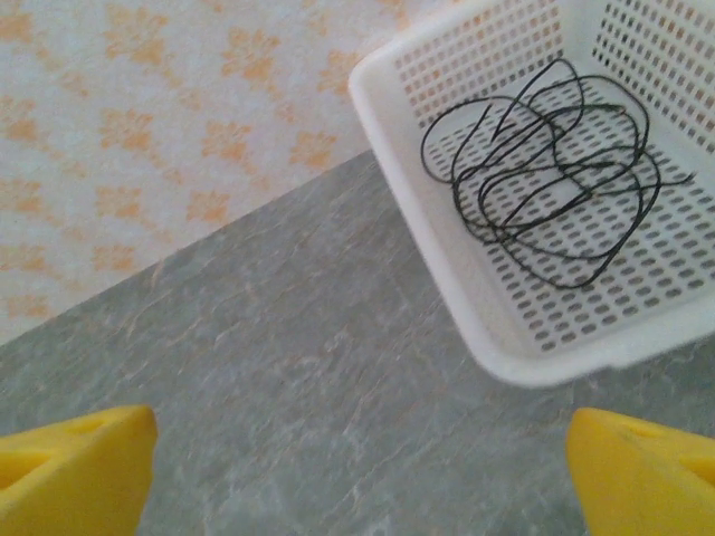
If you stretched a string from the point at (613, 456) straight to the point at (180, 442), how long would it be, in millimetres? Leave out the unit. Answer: 426
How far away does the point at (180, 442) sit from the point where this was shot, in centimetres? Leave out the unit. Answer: 41.6
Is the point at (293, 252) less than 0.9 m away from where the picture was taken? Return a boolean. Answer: true
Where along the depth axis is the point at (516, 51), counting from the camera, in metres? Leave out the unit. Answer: 0.441
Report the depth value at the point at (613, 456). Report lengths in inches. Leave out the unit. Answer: 3.1
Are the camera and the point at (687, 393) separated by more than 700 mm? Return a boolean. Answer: false
